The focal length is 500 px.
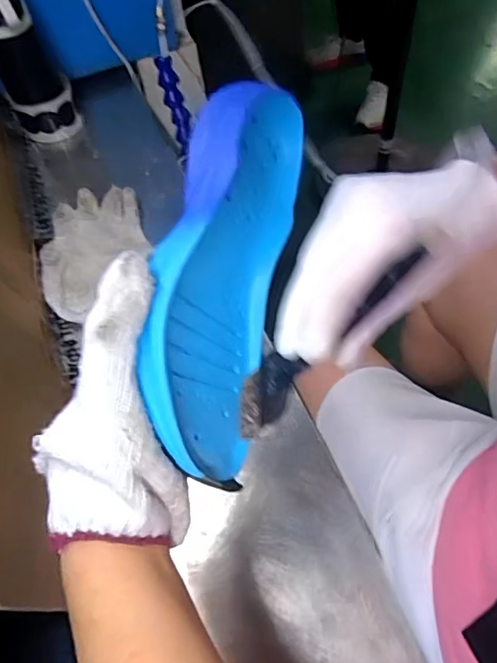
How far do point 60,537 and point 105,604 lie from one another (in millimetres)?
36

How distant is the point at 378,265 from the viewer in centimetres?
22.9

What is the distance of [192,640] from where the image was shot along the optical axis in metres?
0.221

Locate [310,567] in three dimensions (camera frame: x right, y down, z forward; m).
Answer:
(0.052, 0.191, 0.420)

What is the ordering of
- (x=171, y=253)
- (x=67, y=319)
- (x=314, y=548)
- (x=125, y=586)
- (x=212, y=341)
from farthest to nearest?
(x=67, y=319), (x=314, y=548), (x=212, y=341), (x=171, y=253), (x=125, y=586)

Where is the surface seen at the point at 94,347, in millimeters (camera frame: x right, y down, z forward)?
(-70, 6, 236)

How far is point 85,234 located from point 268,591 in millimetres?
427

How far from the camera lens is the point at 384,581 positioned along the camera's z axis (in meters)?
0.408

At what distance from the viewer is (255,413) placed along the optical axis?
0.983 feet

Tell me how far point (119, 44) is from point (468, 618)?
32.97 inches

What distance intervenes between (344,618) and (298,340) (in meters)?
0.265

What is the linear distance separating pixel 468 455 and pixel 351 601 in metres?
0.148

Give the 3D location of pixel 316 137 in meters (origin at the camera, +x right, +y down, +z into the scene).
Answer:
(0.240, -0.685, 1.702)

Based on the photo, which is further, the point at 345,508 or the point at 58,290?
the point at 58,290

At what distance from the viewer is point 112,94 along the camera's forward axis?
77.7 cm

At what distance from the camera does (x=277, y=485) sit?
45.7 centimetres

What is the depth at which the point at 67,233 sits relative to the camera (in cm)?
60.2

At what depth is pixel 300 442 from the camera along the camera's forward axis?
0.471 m

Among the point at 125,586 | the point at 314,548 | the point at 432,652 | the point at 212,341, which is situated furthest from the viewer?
the point at 314,548

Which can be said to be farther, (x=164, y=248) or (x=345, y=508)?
(x=345, y=508)

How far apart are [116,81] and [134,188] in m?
0.263

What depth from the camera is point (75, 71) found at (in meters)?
0.759

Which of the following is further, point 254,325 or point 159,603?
point 254,325
